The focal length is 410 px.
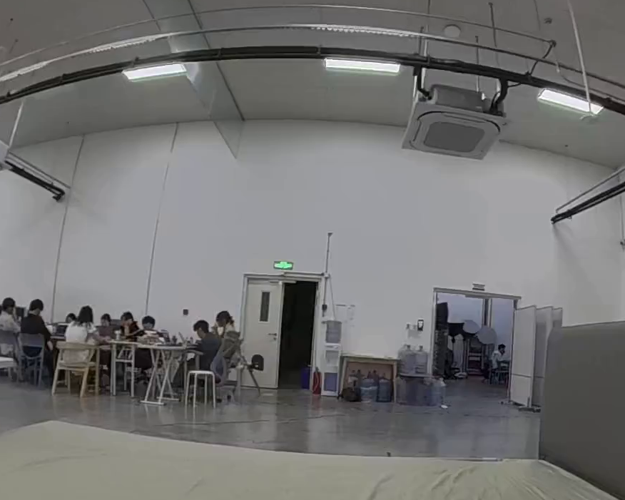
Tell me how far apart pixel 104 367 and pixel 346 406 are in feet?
12.317

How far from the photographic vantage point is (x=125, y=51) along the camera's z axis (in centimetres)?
588.3

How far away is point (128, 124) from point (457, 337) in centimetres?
860.3

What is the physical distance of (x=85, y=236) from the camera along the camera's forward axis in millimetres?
8135

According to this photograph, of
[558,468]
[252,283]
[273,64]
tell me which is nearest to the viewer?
[558,468]

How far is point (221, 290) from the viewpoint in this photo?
770.5 centimetres

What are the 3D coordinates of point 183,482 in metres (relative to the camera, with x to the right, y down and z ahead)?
(-0.353, 0.561, 0.886)

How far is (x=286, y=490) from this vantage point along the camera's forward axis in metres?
0.880

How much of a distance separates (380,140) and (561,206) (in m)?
4.129

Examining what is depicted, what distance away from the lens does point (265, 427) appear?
405.2 centimetres

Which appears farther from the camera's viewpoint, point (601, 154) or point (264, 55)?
point (601, 154)

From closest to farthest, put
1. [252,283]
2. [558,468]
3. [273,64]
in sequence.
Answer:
[558,468], [273,64], [252,283]

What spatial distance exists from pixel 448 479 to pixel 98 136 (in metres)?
9.985

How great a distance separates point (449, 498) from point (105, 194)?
9136 mm

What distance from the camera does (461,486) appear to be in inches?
35.84

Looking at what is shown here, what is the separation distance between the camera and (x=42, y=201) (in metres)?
8.403

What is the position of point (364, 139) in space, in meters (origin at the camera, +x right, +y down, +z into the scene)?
(0.990, -2.299, 8.239)

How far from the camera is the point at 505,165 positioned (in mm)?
7973

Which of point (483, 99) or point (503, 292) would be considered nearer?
point (483, 99)

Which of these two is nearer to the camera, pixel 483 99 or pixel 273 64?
pixel 483 99

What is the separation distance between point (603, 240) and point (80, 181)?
1168.8 centimetres

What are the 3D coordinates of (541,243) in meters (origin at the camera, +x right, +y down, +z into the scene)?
(4.675, -0.322, 7.568)

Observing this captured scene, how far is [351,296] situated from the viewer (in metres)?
7.529
